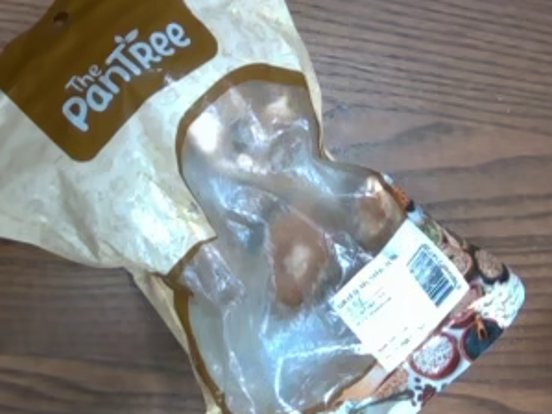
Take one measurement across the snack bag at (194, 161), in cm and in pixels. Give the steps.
True size ≈ 21.1 cm
Edge pixels: (44, 15), (432, 394)
Apparent size = sqrt((432 - 44)^2 + (394 - 15)^2) = 542 px
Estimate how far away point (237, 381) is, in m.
0.22
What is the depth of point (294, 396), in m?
0.23
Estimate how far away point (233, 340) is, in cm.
22.0
